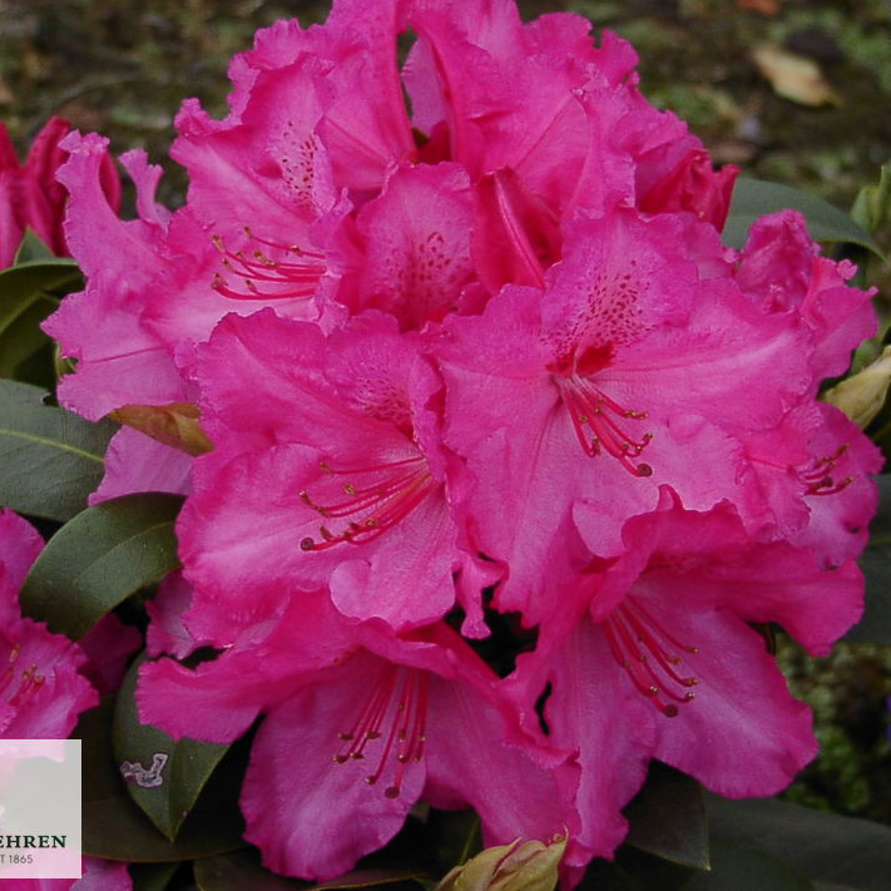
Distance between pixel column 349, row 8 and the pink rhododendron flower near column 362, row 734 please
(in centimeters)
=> 13.5
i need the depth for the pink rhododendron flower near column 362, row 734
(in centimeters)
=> 38.5
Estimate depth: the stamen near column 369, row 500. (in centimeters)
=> 36.6
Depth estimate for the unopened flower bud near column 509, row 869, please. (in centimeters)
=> 36.0
